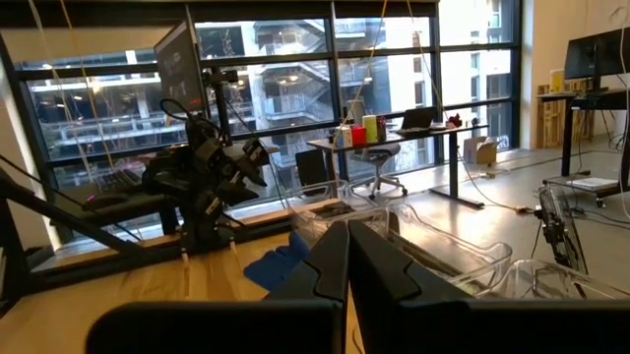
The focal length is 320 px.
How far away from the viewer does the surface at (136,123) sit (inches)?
The depth is 128.9 in.

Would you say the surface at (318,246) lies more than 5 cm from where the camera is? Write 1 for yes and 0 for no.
1

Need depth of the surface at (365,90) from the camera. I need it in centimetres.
Its depth is about 416.3 cm.

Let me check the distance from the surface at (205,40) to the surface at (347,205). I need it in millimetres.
I get 3251 mm.

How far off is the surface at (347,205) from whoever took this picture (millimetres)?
Around 890 mm.

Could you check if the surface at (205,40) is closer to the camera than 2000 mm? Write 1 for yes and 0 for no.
0

